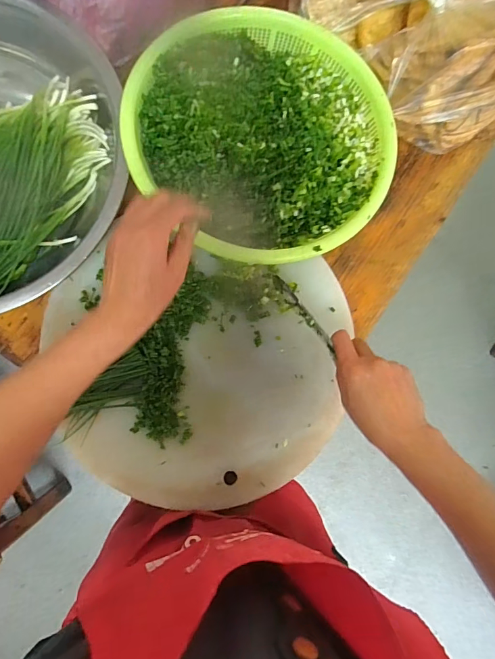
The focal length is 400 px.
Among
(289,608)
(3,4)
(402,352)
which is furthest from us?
(402,352)

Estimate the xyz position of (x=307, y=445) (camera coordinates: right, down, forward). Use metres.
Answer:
(0.079, 0.154, 0.532)

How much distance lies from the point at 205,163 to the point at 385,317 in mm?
1322

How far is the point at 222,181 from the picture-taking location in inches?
18.08

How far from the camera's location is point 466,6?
1.568 ft

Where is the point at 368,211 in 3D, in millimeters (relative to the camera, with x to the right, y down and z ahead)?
(144, -141, 479)

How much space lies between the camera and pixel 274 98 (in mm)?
460

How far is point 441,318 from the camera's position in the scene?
155.0cm

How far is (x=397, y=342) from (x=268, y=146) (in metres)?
1.284

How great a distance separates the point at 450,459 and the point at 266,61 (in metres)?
0.473

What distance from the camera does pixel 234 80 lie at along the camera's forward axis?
0.476 metres

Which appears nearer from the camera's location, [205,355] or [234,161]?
[234,161]

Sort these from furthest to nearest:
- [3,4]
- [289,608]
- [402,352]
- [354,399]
[402,352] → [3,4] → [354,399] → [289,608]

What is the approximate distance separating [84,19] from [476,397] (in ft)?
5.021

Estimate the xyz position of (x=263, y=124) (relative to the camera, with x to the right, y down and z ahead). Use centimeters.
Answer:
(1.8, -24.4, 47.1)

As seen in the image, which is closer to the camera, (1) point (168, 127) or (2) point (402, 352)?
(1) point (168, 127)

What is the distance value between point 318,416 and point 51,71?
1.884 feet

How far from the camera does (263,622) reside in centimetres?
22.5

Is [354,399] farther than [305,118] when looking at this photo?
No

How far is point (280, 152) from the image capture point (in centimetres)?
47.1

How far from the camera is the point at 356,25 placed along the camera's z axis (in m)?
0.513

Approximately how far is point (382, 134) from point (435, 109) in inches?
3.64

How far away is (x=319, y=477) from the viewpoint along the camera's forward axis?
128.7 centimetres
